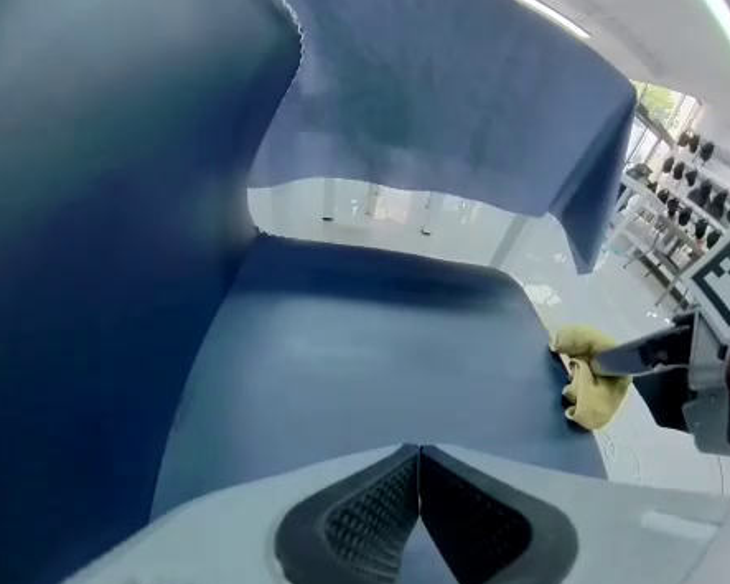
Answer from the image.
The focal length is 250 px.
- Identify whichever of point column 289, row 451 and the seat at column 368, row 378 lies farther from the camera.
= seat at column 368, row 378
